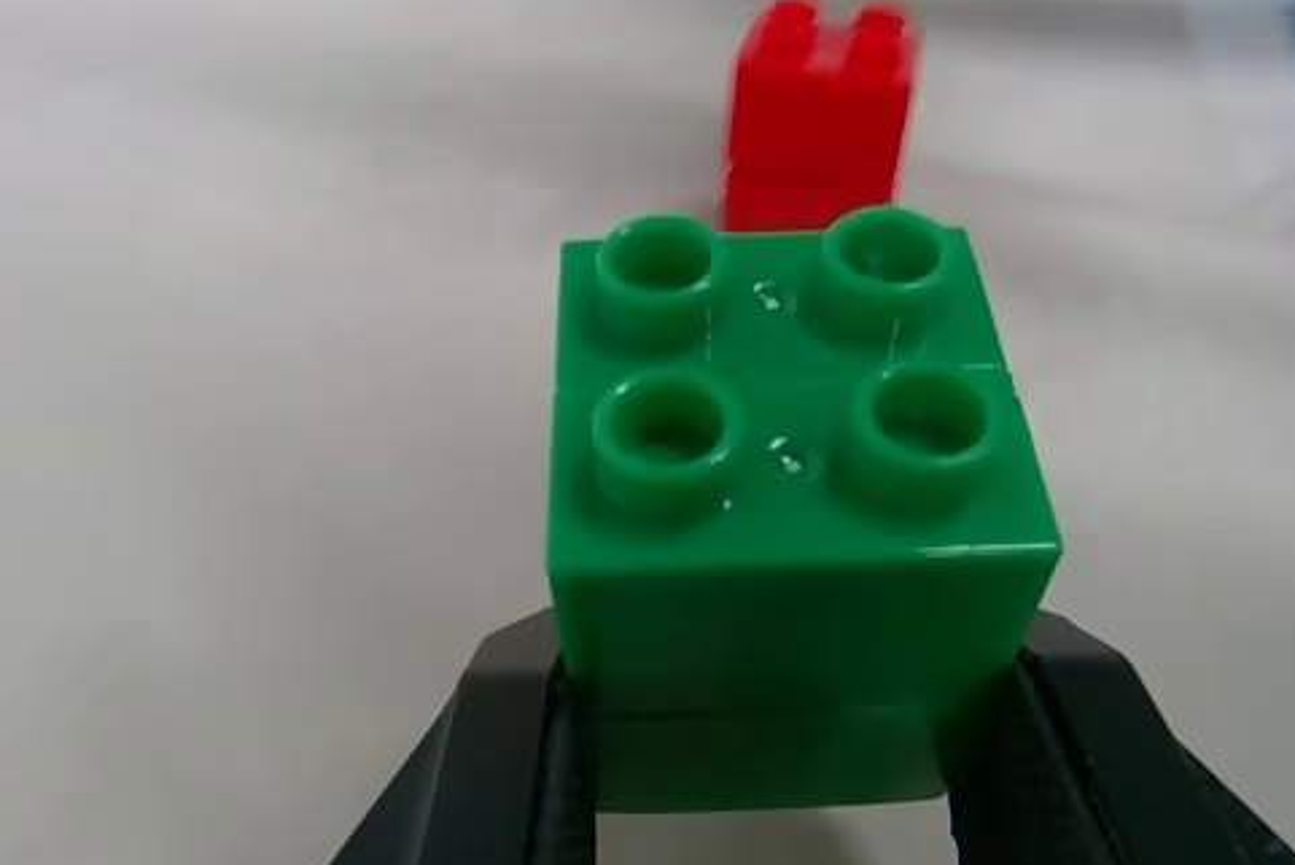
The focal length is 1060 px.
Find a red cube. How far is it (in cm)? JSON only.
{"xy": [817, 109], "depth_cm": 17.8}
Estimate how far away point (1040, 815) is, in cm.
7.3
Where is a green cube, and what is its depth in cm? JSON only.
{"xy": [787, 499], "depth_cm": 7.5}
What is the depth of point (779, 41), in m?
0.176
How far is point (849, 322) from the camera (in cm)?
8.3
